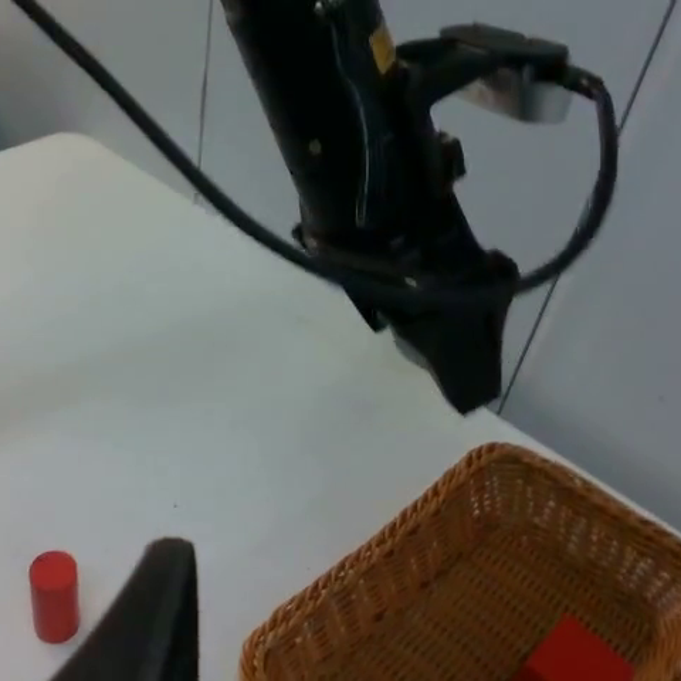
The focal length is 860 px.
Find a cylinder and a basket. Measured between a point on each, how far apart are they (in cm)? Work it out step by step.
Cylinder: at (53, 596), depth ≈ 51.7 cm
Basket: at (407, 568), depth ≈ 58.1 cm
Gap across the image ≈ 22.4 cm
Depth gap = 58.1 − 51.7 = 6.4 cm
Distance = √(gap across the image² + depth gap²) = √(22.4² + 6.4²) = 23.3 cm
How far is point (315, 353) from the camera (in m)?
0.794
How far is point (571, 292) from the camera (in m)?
0.688
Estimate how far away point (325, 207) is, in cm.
35.7
